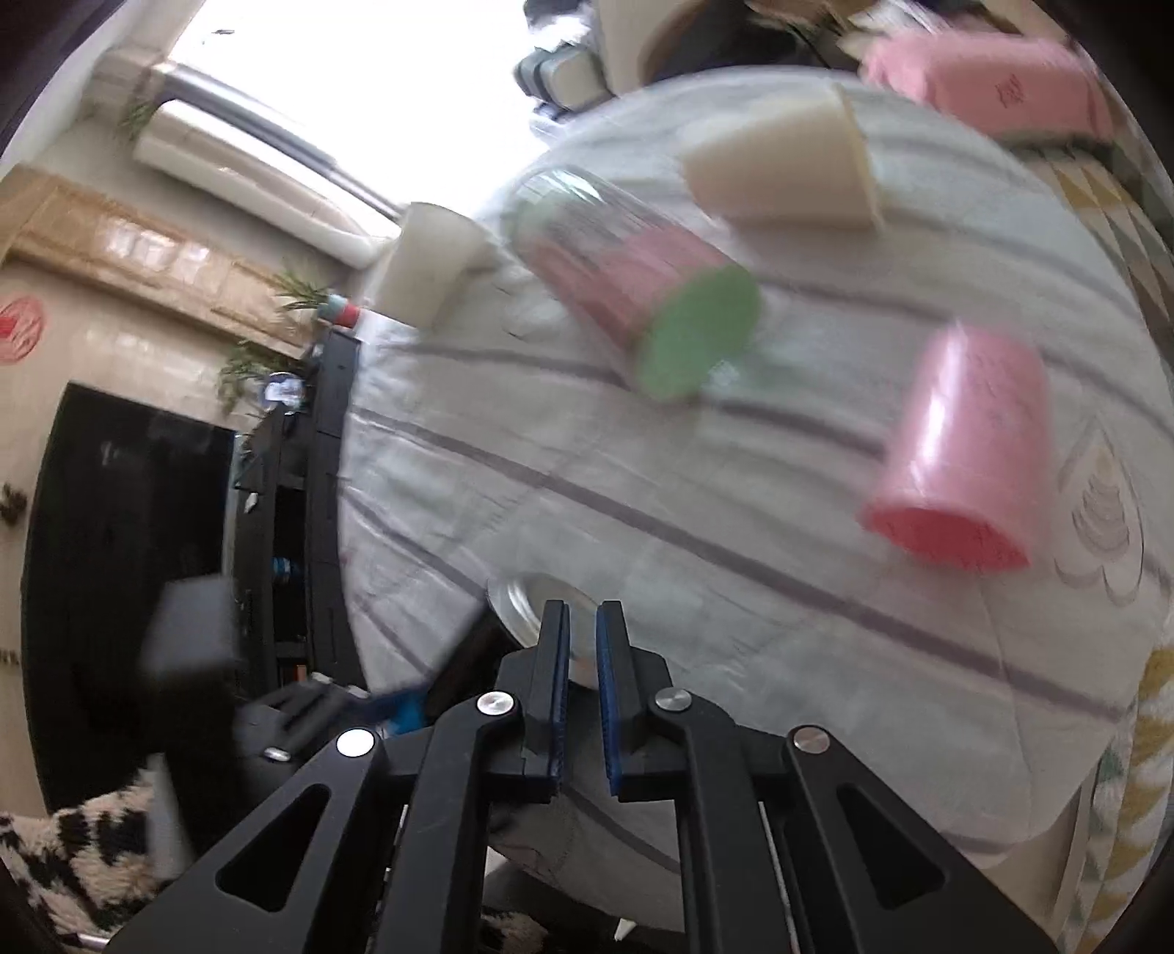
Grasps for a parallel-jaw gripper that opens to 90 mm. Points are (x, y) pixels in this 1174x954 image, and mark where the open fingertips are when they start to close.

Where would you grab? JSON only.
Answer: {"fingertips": [[544, 319], [668, 206]]}

